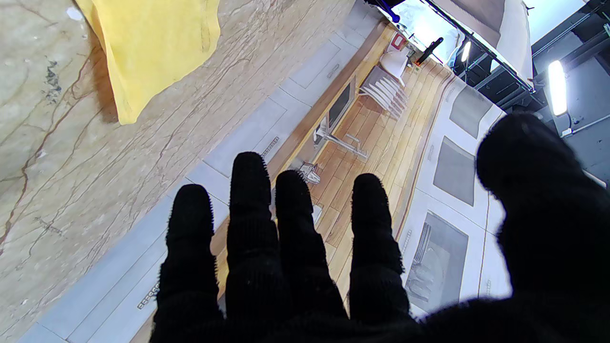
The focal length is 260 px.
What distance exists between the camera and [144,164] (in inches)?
13.59

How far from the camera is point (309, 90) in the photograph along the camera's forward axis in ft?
2.43

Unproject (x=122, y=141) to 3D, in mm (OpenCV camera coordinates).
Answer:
(-192, -31, 272)

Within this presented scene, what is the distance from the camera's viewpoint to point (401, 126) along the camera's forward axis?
755 millimetres

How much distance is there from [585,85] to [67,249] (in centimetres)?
475.6

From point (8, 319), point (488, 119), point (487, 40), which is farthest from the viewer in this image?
point (487, 40)

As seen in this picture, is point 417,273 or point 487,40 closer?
point 417,273

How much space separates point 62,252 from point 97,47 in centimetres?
26.6

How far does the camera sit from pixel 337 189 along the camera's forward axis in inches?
23.69

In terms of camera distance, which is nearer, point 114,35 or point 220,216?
point 114,35

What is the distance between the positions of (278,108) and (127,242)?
442 millimetres

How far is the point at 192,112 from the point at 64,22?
21.8 centimetres

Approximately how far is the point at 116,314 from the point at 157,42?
16.66 inches

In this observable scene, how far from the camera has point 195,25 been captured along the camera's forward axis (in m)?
0.25

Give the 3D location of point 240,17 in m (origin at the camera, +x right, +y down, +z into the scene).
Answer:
(-0.078, -0.188, 0.318)

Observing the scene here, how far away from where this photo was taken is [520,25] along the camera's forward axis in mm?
2113

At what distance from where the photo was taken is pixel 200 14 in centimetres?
24.9

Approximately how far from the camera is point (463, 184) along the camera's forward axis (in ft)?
2.40

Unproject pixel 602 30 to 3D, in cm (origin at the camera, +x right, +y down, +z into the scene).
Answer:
(371.0, -174.8, 312.9)

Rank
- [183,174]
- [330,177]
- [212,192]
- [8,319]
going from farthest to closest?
1. [330,177]
2. [212,192]
3. [183,174]
4. [8,319]

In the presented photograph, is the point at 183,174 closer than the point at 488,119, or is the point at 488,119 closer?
the point at 183,174

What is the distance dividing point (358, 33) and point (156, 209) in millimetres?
819

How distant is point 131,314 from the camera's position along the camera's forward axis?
41.7 cm
